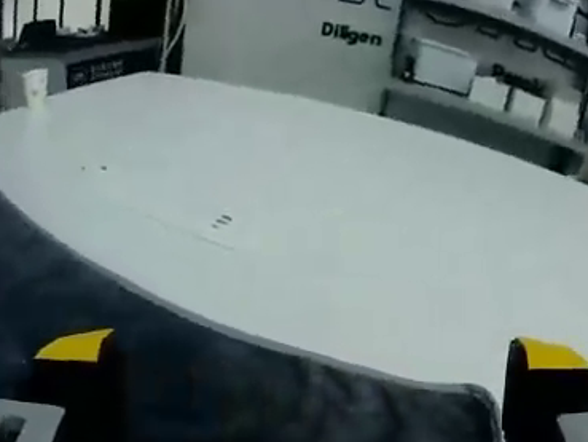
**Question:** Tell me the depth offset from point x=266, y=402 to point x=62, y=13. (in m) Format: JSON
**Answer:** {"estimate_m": 3.16}

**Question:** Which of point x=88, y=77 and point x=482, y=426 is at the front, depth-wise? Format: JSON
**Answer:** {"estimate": "point x=482, y=426"}

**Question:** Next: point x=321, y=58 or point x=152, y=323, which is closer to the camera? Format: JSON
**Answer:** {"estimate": "point x=152, y=323"}

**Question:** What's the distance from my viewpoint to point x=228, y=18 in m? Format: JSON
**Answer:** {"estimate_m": 2.34}

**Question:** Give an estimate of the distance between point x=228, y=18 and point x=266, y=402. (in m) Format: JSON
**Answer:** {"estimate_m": 2.81}

